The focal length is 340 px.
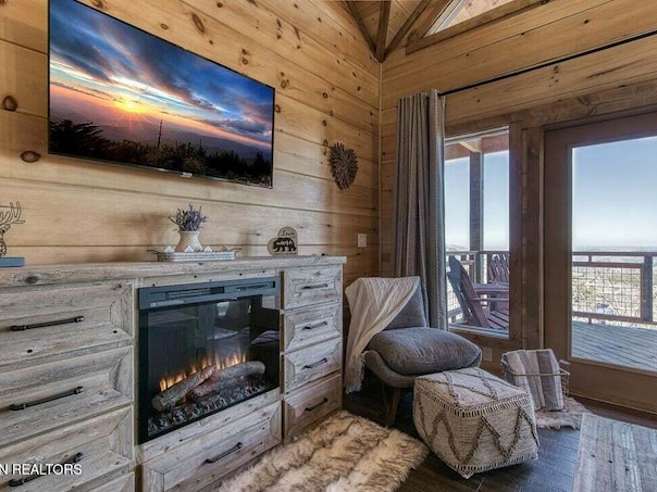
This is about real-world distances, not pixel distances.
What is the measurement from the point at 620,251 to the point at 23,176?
3517 millimetres

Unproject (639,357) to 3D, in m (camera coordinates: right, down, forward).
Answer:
(2.15, 0.78, 2.40)

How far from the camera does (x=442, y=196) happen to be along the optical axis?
2.90 m

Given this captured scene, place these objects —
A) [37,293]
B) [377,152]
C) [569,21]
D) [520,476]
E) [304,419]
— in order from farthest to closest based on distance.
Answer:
[377,152]
[569,21]
[304,419]
[520,476]
[37,293]

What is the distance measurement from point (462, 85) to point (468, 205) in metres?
1.04

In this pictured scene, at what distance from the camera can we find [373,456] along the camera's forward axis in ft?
5.79

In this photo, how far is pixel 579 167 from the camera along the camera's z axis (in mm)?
2606

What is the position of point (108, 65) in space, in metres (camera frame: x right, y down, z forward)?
(-0.94, -0.77, 1.46)

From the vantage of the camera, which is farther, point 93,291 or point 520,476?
point 520,476

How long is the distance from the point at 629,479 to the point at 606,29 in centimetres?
278

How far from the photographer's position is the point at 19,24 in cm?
137

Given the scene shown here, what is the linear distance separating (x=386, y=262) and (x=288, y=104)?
176 centimetres

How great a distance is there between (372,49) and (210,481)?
368 cm

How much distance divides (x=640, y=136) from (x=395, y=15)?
2.20 metres

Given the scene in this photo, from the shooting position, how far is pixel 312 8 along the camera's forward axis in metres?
2.74

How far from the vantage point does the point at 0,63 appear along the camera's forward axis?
1.33 m

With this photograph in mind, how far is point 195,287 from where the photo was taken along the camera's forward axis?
1.47 metres

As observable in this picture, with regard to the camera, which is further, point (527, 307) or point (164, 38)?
point (527, 307)

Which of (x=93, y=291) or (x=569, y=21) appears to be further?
(x=569, y=21)

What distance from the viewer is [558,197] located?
2654mm

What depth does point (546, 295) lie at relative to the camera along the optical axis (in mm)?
2697

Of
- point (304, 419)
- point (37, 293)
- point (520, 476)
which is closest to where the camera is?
point (37, 293)

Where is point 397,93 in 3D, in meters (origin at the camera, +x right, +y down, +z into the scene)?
(0.68, -1.49, 3.36)
